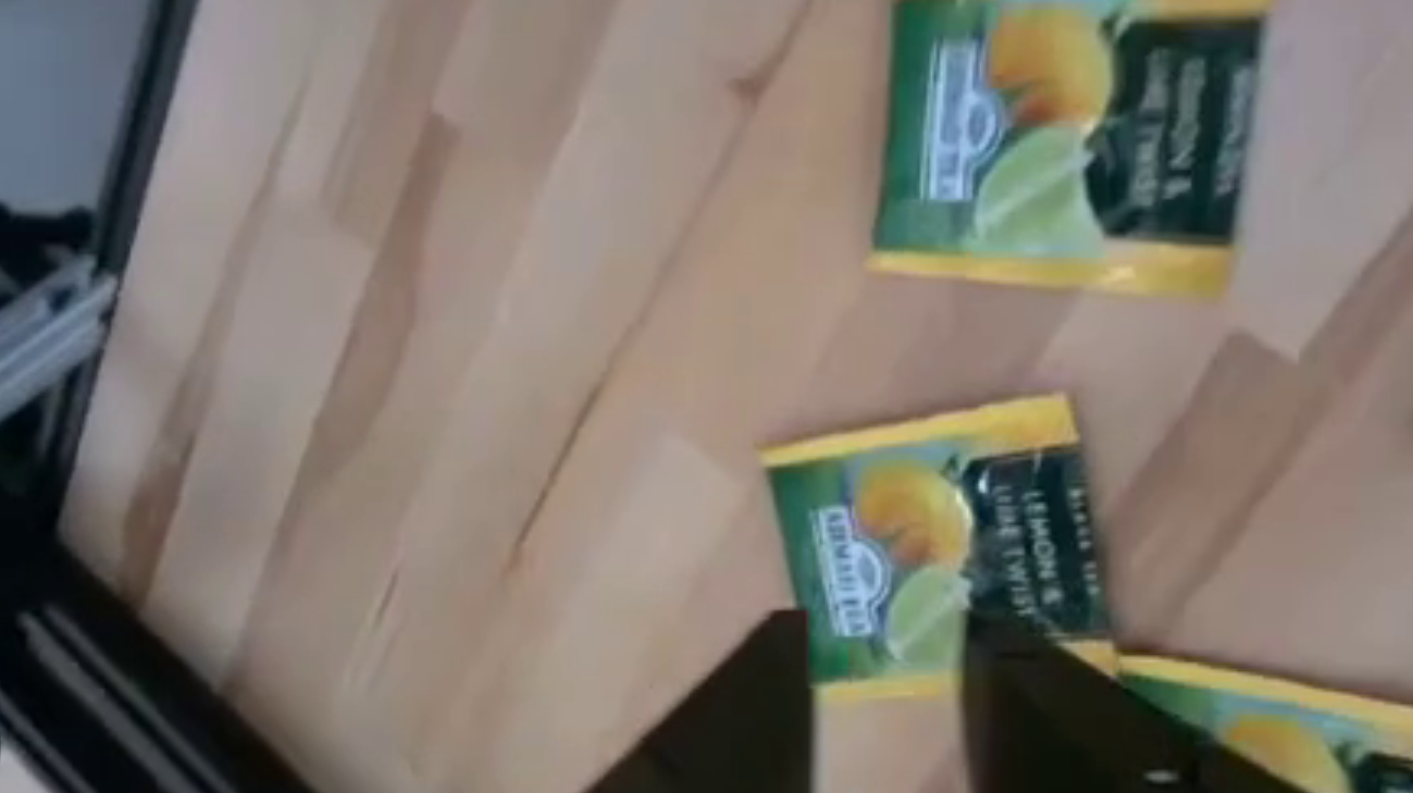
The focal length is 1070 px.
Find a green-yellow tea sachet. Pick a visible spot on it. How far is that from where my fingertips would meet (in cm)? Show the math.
Where the fingertips would meet: pixel (907, 673), depth ≈ 10.9 cm
Green-yellow tea sachet: pixel (1075, 66), depth ≈ 21.7 cm
Forward = object depth − fingertip depth = 21.7 − 10.9 = 10.8 cm
Right of the fingertips ≈ 4.5 cm
Down from the fingertips ≈ -10.5 cm
Straight-line distance = √(forward² + right² + down²) = √(10.8² + 4.5² + (-10.5)²) = 15.7 cm
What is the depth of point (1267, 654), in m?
0.223
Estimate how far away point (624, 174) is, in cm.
26.9
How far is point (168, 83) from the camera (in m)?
0.332
